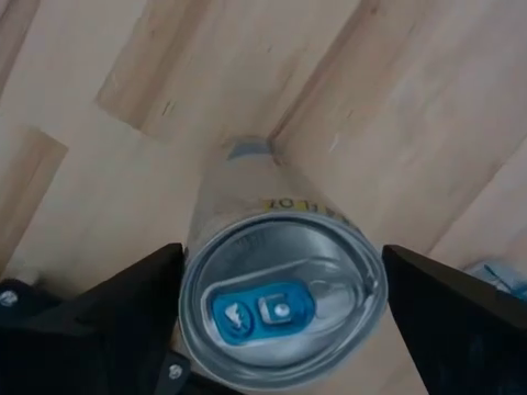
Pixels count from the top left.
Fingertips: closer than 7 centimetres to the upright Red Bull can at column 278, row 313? Yes
